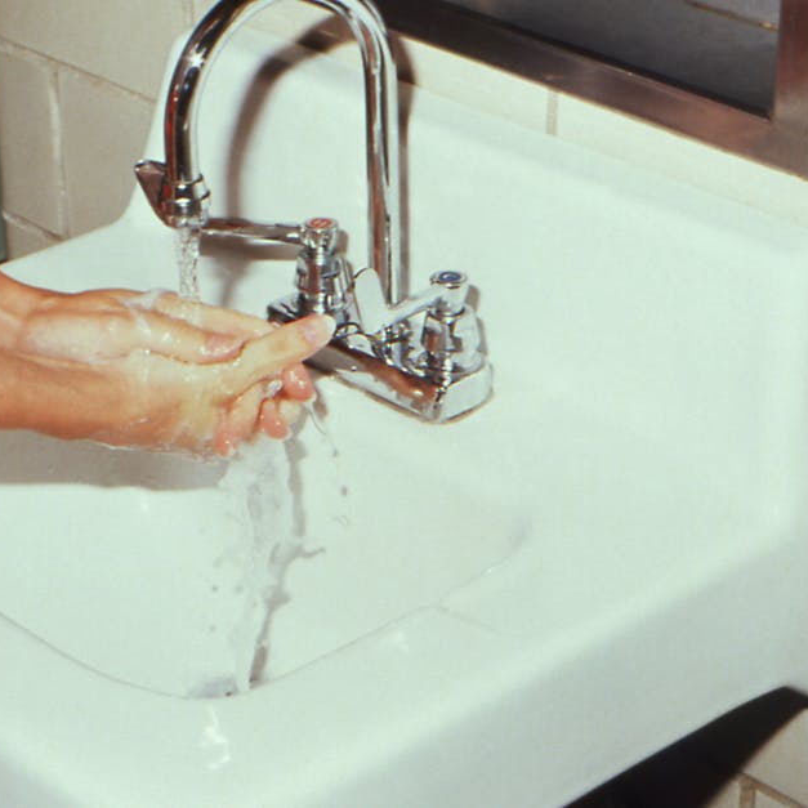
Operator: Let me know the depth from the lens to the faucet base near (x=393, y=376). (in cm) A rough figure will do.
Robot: 162 centimeters
